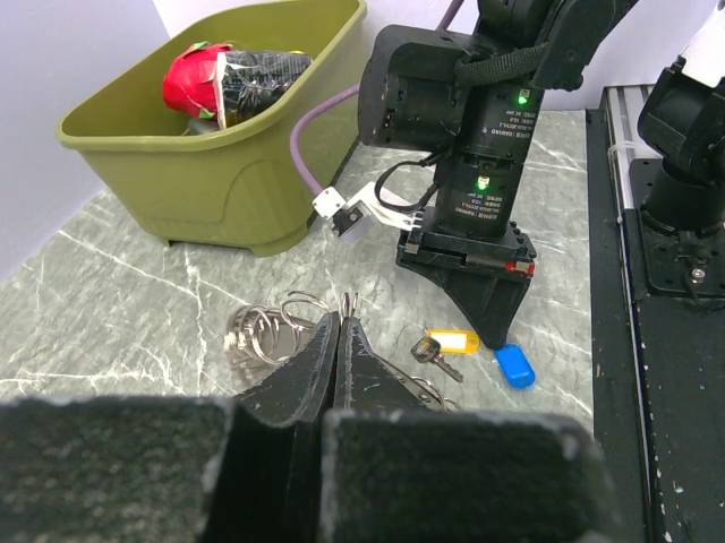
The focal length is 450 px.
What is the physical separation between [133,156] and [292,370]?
1.348ft

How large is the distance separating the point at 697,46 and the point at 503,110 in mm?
191

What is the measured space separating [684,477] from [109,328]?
536 mm

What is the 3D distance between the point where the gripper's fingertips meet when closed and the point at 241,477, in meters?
0.109

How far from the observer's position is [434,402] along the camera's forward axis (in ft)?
1.183

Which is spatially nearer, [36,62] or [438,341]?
[438,341]

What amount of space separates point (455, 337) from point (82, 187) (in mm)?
618

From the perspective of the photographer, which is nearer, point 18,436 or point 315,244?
point 18,436

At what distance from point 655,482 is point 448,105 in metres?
0.284

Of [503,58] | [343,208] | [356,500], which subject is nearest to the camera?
[356,500]

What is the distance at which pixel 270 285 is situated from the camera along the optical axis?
48.7cm

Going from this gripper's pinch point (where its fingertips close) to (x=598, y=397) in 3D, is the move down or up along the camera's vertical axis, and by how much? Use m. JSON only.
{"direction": "down", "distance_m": 0.078}

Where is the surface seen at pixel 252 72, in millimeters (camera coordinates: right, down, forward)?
(-115, -213, 466)

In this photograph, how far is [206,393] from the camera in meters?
0.406

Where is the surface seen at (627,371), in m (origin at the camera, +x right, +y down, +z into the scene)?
(0.214, 0.078, 0.354)

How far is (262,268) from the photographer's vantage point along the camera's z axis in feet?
1.670

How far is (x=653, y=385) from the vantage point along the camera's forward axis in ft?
1.103

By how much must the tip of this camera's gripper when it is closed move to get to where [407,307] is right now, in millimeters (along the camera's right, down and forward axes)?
(51, 14, 283)

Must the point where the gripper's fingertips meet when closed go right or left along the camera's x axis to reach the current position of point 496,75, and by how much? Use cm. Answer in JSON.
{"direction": "right", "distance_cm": 8.4}

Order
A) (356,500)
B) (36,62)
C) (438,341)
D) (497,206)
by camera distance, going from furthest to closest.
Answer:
(36,62) > (438,341) > (497,206) > (356,500)

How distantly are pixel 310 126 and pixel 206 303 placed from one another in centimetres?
22.3

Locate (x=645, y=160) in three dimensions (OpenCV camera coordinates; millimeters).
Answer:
(325, -131, 502)

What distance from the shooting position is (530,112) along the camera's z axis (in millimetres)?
280

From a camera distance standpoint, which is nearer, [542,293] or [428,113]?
[428,113]

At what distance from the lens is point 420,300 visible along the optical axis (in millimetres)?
435

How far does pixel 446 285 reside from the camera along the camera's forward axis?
0.349 meters

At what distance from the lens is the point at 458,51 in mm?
255
